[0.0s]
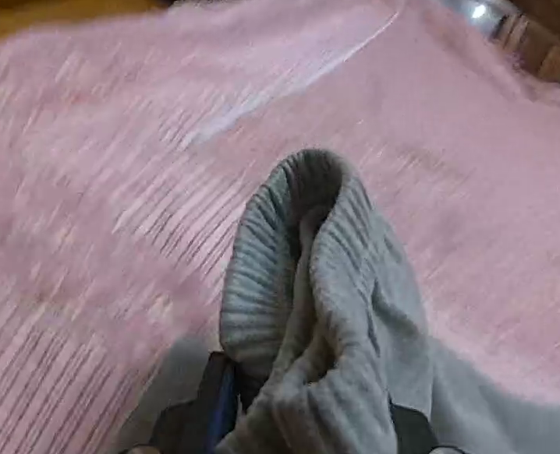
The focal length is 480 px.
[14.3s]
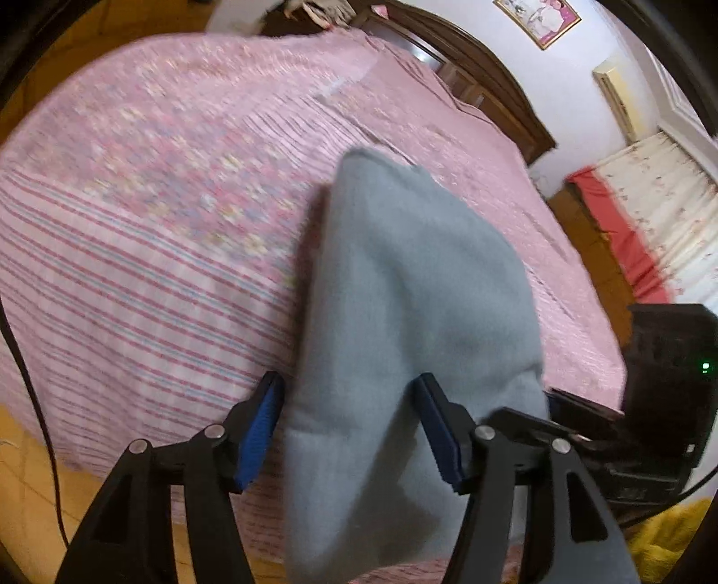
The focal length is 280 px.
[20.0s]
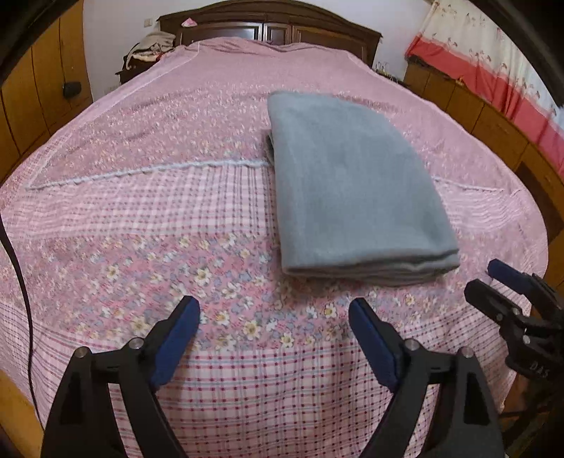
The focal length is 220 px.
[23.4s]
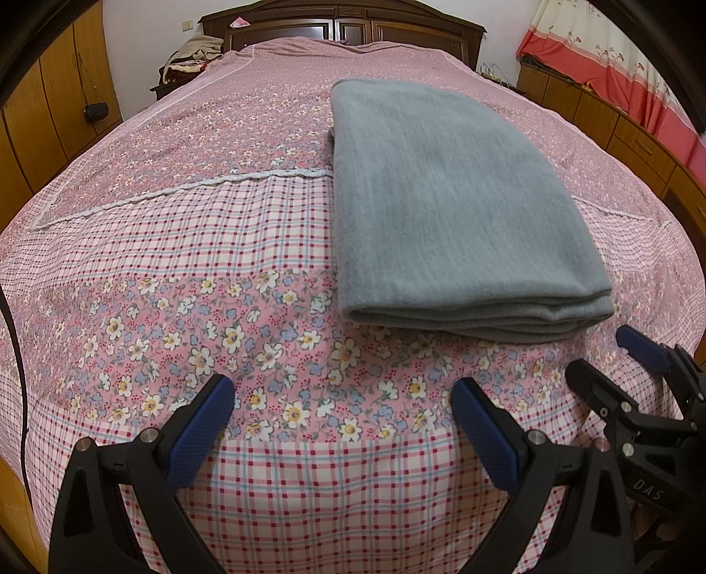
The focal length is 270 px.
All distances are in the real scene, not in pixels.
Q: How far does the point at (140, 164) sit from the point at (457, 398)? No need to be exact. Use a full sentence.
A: The 3D distance between the point at (457, 398) and the point at (140, 164) comes to 15in.
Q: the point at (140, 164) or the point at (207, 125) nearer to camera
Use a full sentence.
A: In this photo, of the point at (140, 164) and the point at (207, 125), the one closer to the camera is the point at (140, 164).
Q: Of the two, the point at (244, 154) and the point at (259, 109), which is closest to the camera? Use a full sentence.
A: Of the point at (244, 154) and the point at (259, 109), nearest the camera position is the point at (244, 154).
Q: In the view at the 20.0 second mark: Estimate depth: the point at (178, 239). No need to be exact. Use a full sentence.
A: The point at (178, 239) has a depth from the camera of 7in.
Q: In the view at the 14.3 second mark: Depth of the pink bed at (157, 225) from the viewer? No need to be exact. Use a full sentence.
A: The distance from the camera to the pink bed at (157, 225) comes out to 3in.
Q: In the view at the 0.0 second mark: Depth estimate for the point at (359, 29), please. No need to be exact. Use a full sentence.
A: Looking through the camera, the point at (359, 29) is about 40in away.
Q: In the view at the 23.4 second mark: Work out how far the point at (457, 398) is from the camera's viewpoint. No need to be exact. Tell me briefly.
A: The point at (457, 398) is at a depth of 4in.
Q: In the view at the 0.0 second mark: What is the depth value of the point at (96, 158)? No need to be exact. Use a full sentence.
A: The camera sees the point at (96, 158) at a depth of 11in.
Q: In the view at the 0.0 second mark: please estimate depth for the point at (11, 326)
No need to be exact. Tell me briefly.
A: The camera is separated from the point at (11, 326) by 8in.
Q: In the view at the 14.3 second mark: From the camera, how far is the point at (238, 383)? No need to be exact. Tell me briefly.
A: The camera depth at the point at (238, 383) is 4in.
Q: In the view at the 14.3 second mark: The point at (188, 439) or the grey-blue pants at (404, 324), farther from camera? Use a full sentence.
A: Looking at the point at (188, 439) and the grey-blue pants at (404, 324), the one further back is the grey-blue pants at (404, 324).
